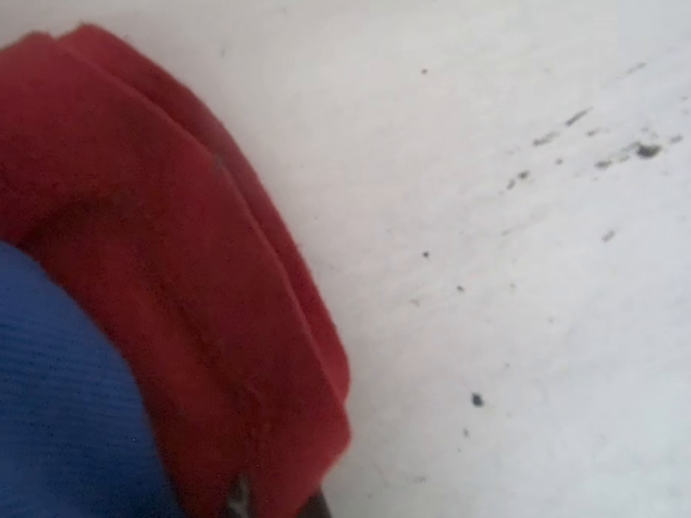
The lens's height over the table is 10 centimeters.
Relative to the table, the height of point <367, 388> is 0 centimeters.
